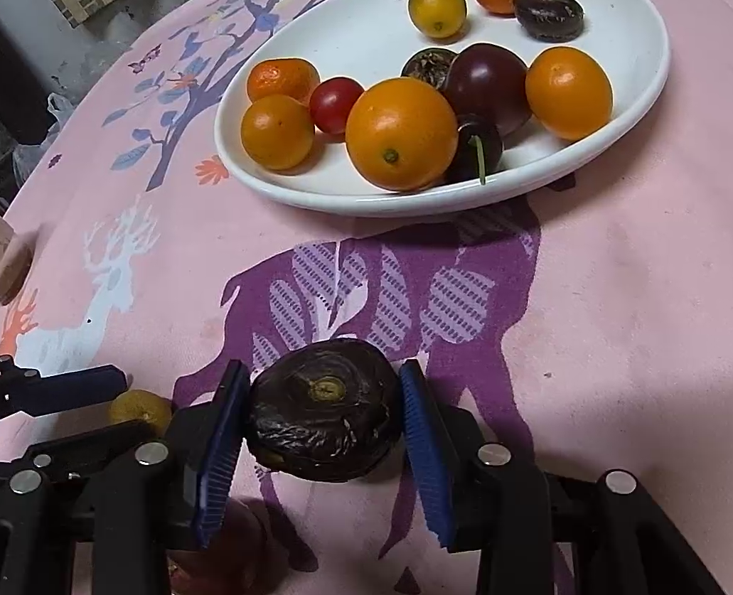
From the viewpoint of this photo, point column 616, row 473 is 2.9 inches away.
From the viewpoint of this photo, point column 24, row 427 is 8.2 inches away.
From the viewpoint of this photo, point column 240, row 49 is 14.3 inches away.
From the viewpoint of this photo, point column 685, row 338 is 4.4 inches away.
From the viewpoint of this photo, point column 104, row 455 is 5.3 inches away.
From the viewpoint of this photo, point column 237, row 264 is 8.1 inches away.
